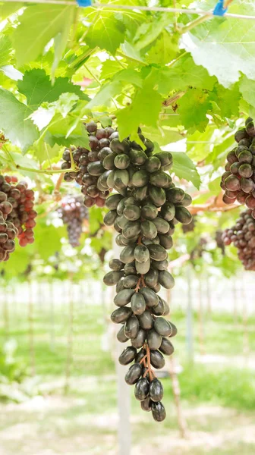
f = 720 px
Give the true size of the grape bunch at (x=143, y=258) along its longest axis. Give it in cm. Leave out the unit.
35.5
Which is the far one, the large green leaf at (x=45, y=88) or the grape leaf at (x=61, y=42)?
large green leaf
